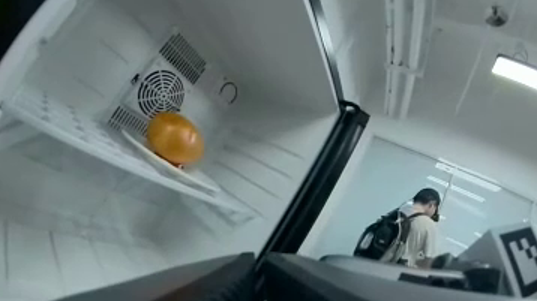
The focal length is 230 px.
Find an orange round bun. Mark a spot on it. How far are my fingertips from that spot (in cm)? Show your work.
Where the fingertips would meet: at (279, 247), depth ≈ 11.0 cm
Orange round bun: at (176, 138), depth ≈ 27.9 cm
Ahead = object depth − fingertip depth = 27.9 − 11.0 = 16.9 cm
Right of the fingertips ≈ -12.0 cm
Down from the fingertips ≈ -6.0 cm
Straight-line distance = √(ahead² + right² + down²) = √(16.9² + (-12.0)² + (-6.0)²) = 21.6 cm
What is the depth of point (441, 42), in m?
2.14
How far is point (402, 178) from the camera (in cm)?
270.0
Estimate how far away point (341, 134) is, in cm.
39.8
